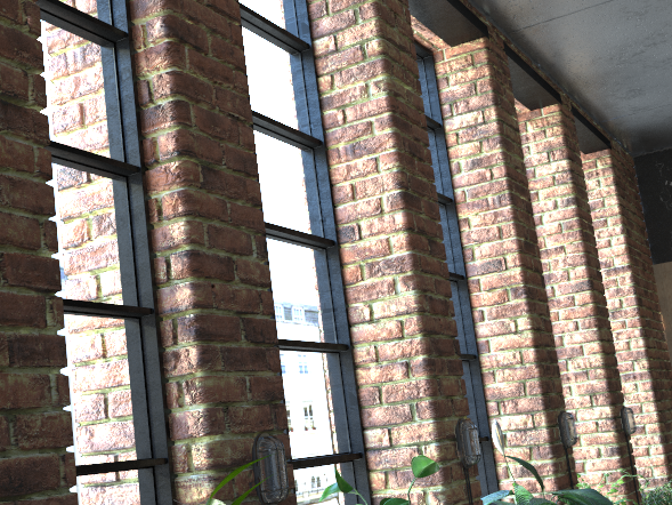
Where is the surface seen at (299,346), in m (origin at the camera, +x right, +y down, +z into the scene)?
(-0.11, 0.28, 2.94)

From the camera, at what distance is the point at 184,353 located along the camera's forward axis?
2054mm

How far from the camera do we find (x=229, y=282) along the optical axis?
2196 mm

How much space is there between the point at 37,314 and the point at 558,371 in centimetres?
319

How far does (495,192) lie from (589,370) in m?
1.43

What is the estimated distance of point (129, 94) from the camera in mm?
2181

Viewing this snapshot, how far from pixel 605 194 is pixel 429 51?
2.50m

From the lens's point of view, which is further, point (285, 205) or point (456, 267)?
point (456, 267)

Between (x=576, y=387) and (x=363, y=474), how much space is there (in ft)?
8.07

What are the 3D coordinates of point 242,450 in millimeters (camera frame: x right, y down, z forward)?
(-195, 414, 2085)

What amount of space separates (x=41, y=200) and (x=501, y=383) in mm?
2905

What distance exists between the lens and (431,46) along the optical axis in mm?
4493

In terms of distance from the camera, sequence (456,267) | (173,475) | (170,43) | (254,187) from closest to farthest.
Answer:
1. (173,475)
2. (170,43)
3. (254,187)
4. (456,267)

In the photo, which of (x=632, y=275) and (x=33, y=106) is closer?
(x=33, y=106)

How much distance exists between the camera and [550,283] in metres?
5.44

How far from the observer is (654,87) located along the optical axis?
5.88m

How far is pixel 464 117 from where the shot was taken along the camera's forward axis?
14.6 feet

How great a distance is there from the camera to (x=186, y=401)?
2.04 meters

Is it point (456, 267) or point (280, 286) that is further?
point (456, 267)

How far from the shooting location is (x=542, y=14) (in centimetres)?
462

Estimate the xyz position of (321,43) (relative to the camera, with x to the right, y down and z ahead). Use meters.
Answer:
(-0.05, -0.70, 3.41)

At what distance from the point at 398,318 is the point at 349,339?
17 centimetres

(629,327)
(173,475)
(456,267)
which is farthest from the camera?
(629,327)
